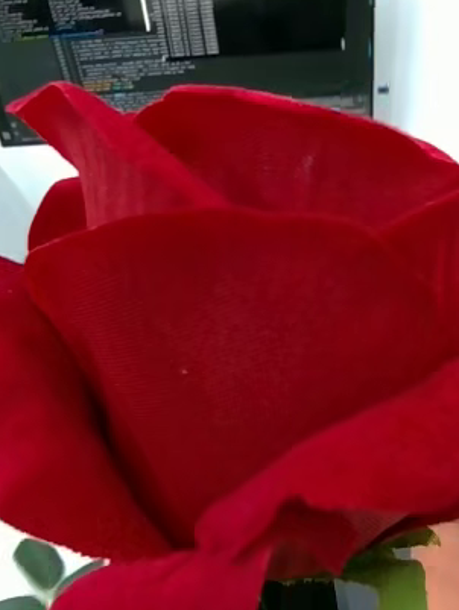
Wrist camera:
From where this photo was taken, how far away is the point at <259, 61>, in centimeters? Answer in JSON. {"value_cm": 156.0}
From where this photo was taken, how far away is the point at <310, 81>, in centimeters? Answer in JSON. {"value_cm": 158.1}
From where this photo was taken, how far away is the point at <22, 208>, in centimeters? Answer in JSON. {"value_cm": 254.7}
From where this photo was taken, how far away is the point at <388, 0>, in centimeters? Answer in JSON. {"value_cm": 152.8}
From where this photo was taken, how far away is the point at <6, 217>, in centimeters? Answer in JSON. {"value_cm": 262.0}
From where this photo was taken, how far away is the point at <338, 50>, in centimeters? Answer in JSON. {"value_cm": 152.2}
